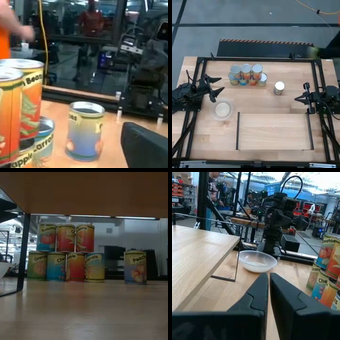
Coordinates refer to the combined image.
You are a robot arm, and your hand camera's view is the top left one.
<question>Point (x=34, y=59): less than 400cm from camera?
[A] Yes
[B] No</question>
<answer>[A]</answer>
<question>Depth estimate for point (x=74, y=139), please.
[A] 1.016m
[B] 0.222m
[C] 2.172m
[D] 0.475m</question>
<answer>[D]</answer>
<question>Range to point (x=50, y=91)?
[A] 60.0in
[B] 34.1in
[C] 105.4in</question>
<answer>[B]</answer>
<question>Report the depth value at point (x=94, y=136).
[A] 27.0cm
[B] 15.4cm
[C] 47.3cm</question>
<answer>[C]</answer>
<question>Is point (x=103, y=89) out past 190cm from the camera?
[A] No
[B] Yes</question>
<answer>[B]</answer>
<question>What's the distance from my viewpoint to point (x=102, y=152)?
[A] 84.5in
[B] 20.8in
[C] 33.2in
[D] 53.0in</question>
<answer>[B]</answer>
